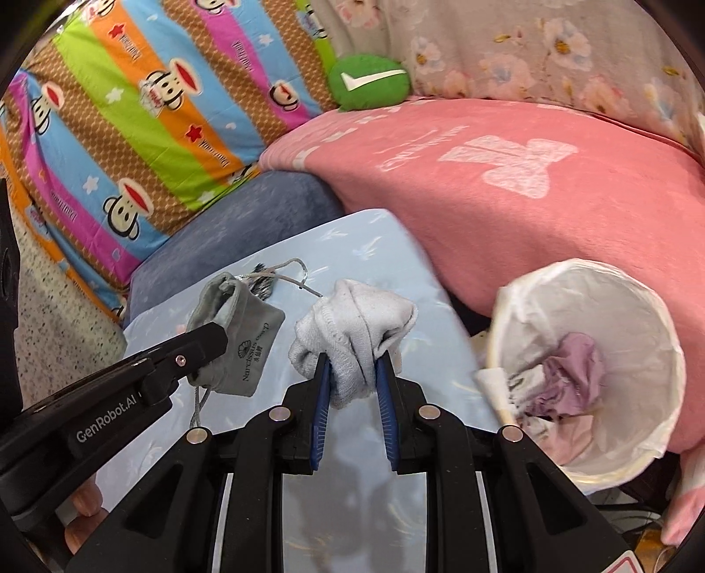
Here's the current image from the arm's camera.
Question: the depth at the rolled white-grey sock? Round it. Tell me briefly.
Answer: The estimated depth of the rolled white-grey sock from the camera is 11 centimetres.

